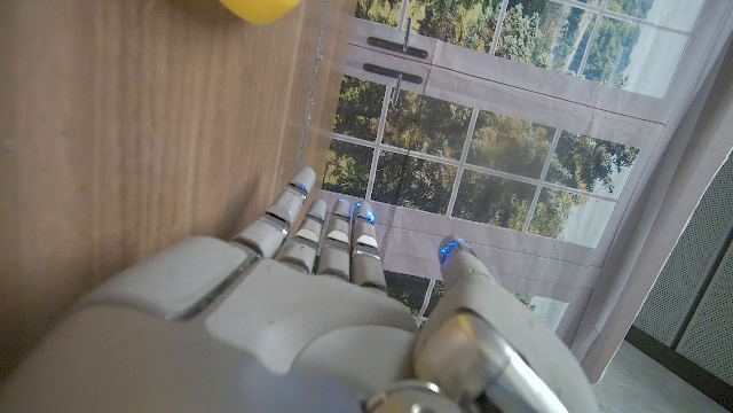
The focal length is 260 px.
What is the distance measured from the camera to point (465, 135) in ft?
1.908

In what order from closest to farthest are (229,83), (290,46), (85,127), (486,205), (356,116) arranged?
1. (85,127)
2. (229,83)
3. (290,46)
4. (356,116)
5. (486,205)

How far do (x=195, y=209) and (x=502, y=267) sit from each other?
2.285 ft

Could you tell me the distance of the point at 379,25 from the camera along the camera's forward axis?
0.524 metres

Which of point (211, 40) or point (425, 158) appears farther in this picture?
point (425, 158)

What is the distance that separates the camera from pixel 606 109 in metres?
0.574

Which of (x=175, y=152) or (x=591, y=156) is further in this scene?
(x=591, y=156)

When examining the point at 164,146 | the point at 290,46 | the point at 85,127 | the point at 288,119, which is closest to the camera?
the point at 85,127

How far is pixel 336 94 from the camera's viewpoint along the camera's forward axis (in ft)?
1.644

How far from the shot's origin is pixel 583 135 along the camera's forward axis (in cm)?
58.8

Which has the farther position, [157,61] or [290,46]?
[290,46]

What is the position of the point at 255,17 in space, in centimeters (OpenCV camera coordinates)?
(-4.7, -7.5, 10.5)

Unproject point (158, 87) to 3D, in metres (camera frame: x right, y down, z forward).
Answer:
(-0.074, -0.041, 0.089)

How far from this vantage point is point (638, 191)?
0.619 meters

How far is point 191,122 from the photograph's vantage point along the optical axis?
0.109 metres

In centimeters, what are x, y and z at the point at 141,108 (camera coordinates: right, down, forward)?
(-7.6, -3.2, 8.4)

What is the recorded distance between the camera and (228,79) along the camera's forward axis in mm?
129

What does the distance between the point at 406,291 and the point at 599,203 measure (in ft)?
1.692

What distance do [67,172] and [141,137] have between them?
0.024m

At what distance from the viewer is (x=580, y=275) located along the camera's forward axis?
0.677 metres

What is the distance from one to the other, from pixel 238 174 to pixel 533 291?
30.04 inches

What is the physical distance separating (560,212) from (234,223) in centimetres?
72.4

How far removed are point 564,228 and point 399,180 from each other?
1.426ft
